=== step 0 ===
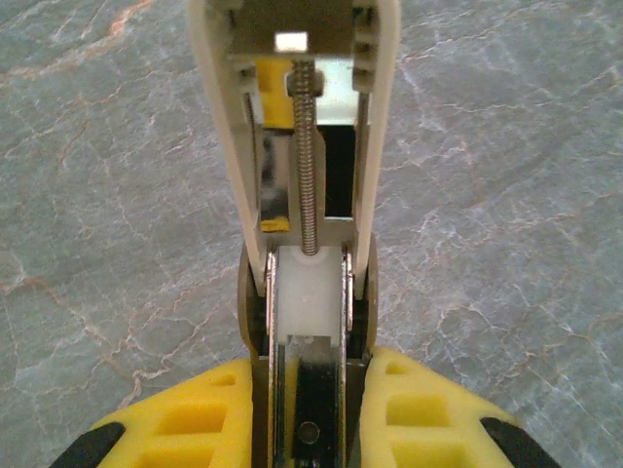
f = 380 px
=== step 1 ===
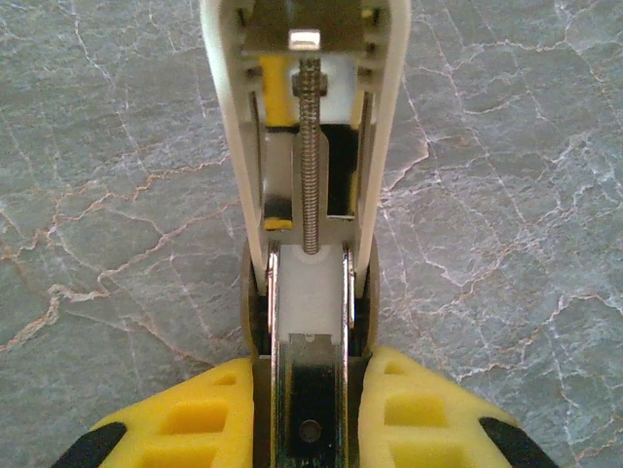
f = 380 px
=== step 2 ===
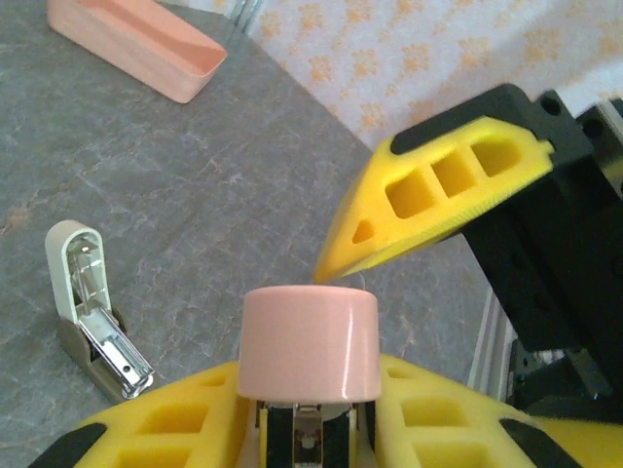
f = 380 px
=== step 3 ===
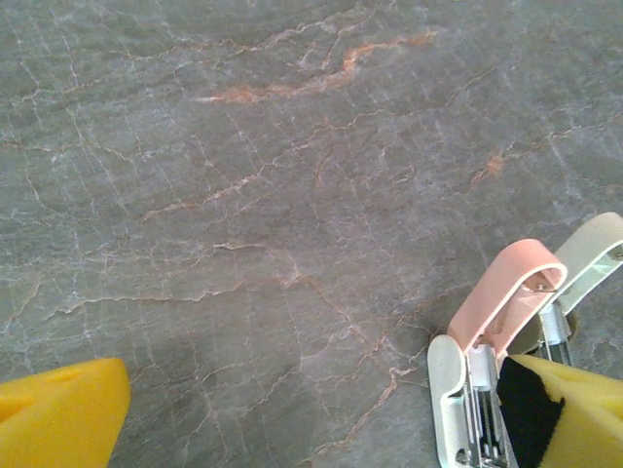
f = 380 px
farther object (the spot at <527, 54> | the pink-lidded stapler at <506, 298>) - the spot at <527, 54>
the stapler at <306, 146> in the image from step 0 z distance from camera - 0.064 metres
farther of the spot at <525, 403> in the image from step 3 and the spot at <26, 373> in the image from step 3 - the spot at <26, 373> in the image from step 3
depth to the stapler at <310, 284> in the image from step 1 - 0.077 metres
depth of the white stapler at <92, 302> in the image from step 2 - 0.217 metres
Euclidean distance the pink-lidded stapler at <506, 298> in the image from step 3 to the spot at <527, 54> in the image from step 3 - 0.242 metres
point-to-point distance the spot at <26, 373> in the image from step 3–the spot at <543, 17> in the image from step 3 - 0.423 metres
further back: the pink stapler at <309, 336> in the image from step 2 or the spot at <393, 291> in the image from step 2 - the spot at <393, 291> in the image from step 2
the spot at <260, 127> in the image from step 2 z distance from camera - 0.531 metres
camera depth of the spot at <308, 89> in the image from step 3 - 0.220 metres
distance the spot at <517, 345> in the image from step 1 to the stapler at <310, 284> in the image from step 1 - 0.068 metres
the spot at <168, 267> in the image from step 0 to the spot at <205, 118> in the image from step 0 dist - 0.078 metres
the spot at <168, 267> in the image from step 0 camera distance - 0.170 metres
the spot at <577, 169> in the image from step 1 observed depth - 0.113 metres
